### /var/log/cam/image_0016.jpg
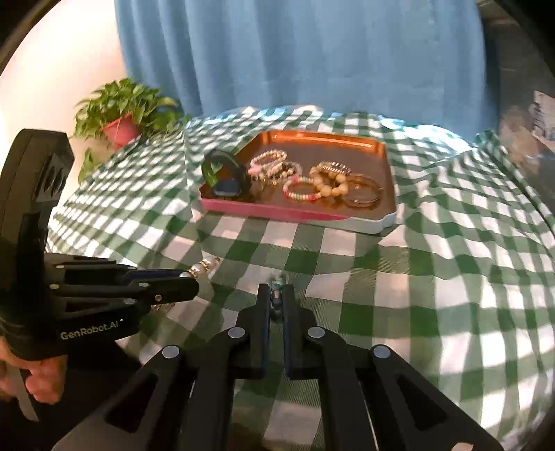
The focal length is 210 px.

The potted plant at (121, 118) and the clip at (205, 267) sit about 27.2 in from each other.
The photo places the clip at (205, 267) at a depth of 6.8 in.
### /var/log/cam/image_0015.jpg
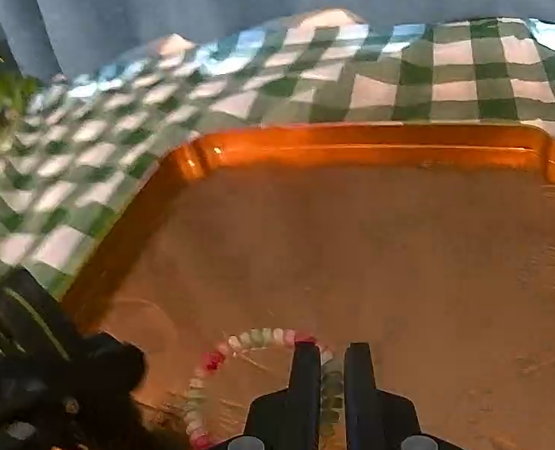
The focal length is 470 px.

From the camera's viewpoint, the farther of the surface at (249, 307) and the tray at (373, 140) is the tray at (373, 140).
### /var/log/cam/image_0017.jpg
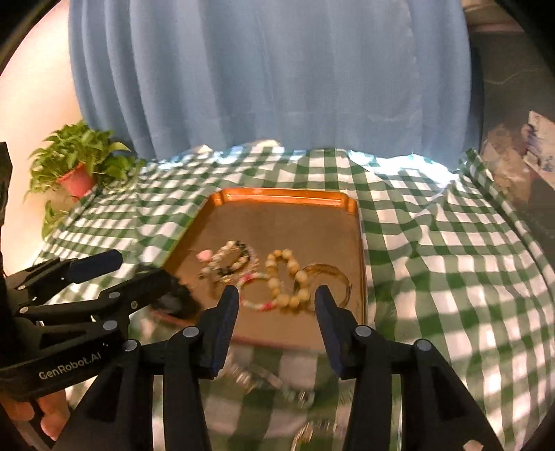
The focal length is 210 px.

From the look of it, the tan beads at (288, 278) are 9.4 in from the camera.
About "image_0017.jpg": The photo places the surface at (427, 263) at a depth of 8.6 in.
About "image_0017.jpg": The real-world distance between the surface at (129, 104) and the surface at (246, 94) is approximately 14.8 in.
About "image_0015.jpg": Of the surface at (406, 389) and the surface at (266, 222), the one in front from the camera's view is the surface at (406, 389).
